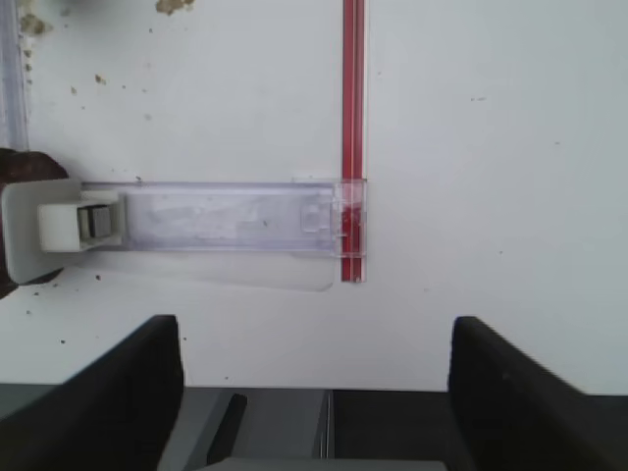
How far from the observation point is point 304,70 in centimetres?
22.8

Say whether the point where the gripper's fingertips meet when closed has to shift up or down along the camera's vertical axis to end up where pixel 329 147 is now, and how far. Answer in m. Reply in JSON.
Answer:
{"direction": "up", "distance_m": 0.068}

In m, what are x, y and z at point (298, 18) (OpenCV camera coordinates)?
(-0.008, -0.094, 0.224)

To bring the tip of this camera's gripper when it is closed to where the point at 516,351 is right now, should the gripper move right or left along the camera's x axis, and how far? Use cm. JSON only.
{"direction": "right", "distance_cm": 4.1}

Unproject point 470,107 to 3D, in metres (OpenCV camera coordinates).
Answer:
(0.073, -0.054, 0.228)

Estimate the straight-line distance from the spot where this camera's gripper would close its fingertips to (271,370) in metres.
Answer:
0.139

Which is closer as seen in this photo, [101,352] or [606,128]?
[606,128]

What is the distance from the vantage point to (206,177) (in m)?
0.236

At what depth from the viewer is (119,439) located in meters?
0.087

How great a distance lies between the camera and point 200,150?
23.4cm

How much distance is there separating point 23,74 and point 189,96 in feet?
0.265

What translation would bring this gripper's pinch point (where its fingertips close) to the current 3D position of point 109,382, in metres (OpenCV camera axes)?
(-0.036, -0.004, -0.034)

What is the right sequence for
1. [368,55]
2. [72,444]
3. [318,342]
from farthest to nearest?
[318,342], [368,55], [72,444]

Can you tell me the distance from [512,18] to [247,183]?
14.5 centimetres

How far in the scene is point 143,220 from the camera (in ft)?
0.786

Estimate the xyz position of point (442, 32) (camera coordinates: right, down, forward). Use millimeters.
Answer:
(58, -87, 224)

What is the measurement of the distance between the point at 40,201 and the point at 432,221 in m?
0.174

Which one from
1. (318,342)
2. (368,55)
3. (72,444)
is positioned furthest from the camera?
(318,342)

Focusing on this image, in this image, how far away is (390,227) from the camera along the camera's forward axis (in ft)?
0.778

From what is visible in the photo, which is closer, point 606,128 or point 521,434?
point 521,434

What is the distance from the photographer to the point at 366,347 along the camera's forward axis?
24.6 cm

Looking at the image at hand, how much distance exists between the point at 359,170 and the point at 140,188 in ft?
0.355

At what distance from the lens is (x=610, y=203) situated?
233 mm

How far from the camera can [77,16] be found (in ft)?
0.745

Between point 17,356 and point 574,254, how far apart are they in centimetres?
28.8

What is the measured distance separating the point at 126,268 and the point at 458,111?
182 mm

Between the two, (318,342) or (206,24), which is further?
(318,342)
